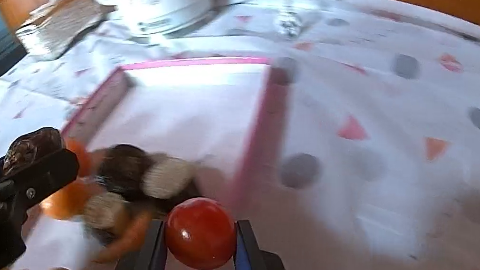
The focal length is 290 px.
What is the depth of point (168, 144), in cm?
25.6
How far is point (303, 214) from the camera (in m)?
0.18
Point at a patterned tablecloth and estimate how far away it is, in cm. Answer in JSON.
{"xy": [419, 151], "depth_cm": 18.7}
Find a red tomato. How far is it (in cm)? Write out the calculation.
Pixel: (201, 234)
Edges: (165, 233), (235, 233)
Apparent size = 235 - 165 = 70 px
Actual size ≈ 2.8 cm
Distance from the camera = focal length × actual size / apparent size = 290 × 2.8 / 70 = 11.6 cm
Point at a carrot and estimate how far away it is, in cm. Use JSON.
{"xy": [129, 239], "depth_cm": 18.3}
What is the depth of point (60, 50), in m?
0.55
